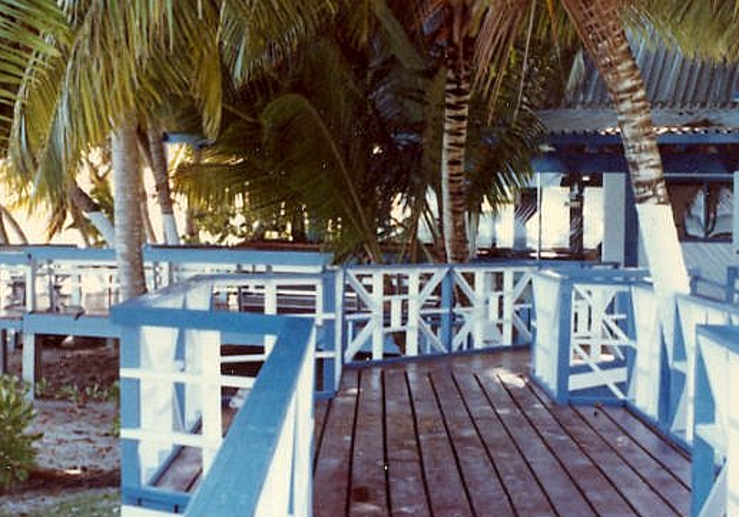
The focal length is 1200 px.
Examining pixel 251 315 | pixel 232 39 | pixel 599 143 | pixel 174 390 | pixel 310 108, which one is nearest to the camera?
pixel 251 315

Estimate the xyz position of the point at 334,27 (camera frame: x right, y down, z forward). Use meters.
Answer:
(-0.46, -3.00, 15.58)

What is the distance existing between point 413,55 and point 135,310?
31.0ft

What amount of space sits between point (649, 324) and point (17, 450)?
258 inches

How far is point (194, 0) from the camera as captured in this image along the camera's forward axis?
925 cm

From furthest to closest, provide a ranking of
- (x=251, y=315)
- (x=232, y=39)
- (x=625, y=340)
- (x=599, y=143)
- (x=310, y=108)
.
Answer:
(x=599, y=143) > (x=310, y=108) > (x=232, y=39) > (x=625, y=340) > (x=251, y=315)

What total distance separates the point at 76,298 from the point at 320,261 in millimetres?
5072

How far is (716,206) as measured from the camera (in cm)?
1891

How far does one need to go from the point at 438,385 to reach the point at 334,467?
10.4ft

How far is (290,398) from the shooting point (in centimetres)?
317

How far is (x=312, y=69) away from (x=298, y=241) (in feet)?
15.3

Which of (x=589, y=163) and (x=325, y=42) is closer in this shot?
(x=325, y=42)

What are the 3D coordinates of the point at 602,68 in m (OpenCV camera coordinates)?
(1.49, -1.22, 7.77)

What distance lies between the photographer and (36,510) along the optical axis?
36.5ft

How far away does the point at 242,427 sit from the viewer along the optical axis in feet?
8.92

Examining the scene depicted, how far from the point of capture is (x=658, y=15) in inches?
385

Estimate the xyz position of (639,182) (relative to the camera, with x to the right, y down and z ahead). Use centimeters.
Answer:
(174, -49, 785)

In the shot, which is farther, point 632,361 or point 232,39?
point 232,39

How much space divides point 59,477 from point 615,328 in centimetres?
620

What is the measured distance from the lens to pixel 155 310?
5499mm

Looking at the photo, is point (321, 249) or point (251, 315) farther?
point (321, 249)

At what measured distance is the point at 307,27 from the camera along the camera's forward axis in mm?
13368

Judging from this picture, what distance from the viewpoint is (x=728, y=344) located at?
183 inches
